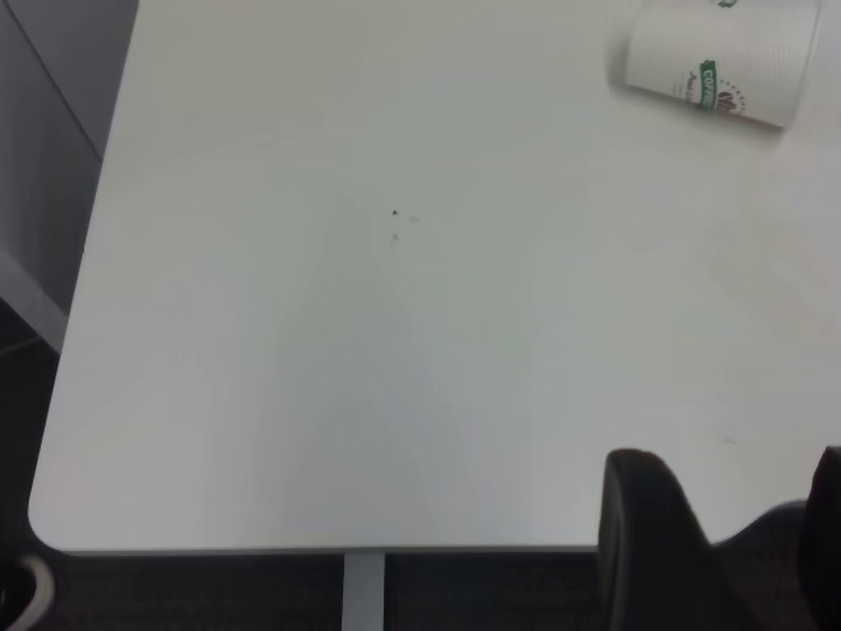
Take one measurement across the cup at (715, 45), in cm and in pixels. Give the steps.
Actual span: about 11.8 cm
Endpoints: (634, 27), (806, 66)
Span in the image = sqrt((806 - 634)^2 + (66 - 27)^2) = 176 px
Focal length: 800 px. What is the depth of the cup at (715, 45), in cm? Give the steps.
Depth = focal length * actual span / span in the image = 800 * 11.8 / 176 = 53.6 cm
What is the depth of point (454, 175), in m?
0.590
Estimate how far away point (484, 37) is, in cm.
64.5
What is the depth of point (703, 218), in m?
0.566
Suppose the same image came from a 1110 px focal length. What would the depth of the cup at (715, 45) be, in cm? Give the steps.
Depth = focal length * actual span / span in the image = 1110 * 11.8 / 176 = 74.4 cm
